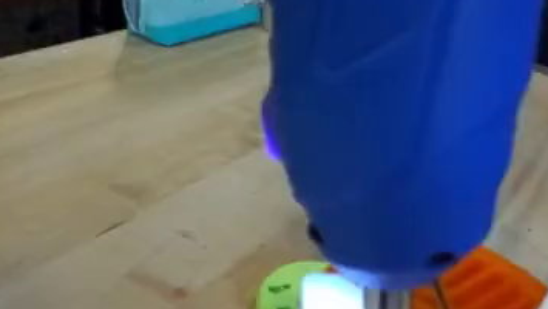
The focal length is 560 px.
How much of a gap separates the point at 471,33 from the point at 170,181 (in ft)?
1.426

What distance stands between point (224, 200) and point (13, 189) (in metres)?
0.168

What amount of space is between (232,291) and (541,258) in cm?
26.6

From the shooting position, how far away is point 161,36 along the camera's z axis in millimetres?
744

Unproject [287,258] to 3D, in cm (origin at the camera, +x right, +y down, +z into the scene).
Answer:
(1.1, 8.0, 42.5)

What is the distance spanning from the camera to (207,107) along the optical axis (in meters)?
0.616

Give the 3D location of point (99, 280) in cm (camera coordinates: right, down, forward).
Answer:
(-11.8, 8.5, 37.6)

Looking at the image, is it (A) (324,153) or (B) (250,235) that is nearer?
(A) (324,153)

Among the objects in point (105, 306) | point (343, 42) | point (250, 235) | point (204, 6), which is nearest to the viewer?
point (343, 42)

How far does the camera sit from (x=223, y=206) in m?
0.467

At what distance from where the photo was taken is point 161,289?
37.8cm

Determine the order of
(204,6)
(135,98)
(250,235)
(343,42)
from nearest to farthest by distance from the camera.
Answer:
1. (343,42)
2. (250,235)
3. (135,98)
4. (204,6)

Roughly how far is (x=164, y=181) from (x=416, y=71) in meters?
0.431

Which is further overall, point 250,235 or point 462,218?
point 250,235

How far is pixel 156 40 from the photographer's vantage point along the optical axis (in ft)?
2.447

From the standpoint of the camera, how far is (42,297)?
0.358 meters

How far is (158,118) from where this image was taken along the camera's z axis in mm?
579

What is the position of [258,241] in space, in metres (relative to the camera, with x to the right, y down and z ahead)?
(-0.012, 0.068, 0.435)

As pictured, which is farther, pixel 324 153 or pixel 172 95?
pixel 172 95

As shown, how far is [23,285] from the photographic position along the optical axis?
36.4 cm

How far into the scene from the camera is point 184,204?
18.17 inches

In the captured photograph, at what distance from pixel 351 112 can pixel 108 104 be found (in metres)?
0.545

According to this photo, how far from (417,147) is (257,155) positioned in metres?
0.472
